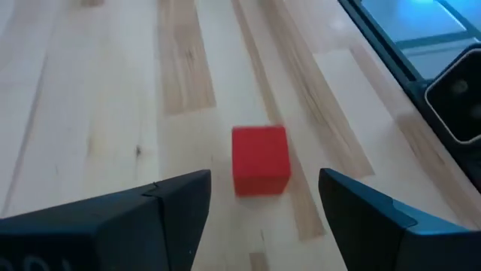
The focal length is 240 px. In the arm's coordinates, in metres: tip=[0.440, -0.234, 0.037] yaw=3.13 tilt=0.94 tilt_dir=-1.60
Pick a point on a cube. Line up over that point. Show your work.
Cube: pixel (261, 159)
Where the gripper would land: (259, 206)
Gap right in the picture: about -0.001 m
Gap up in the picture: about 0.014 m
Picture right, in the arm's axes = (cos(yaw), sin(yaw)) = (cos(3.13), sin(3.13)) = (-1.000, 0.012)
Picture up, in the arm's axes = (-sin(yaw), cos(yaw)) = (-0.012, -1.000)
Move = gap right * picture right + gap up * picture up = -0.001 * (-1.000, 0.012) + 0.014 * (-0.012, -1.000) = (0.001, -0.014) m
New position = tip + move = (0.440, -0.234) + (0.001, -0.014) = (0.441, -0.248) m
Distance to move = sqrt(0.001^2 + (-0.014)^2) = 0.014 m
Lined up before moving (within 0.02 m)? 0.014 < 0.02, so yes
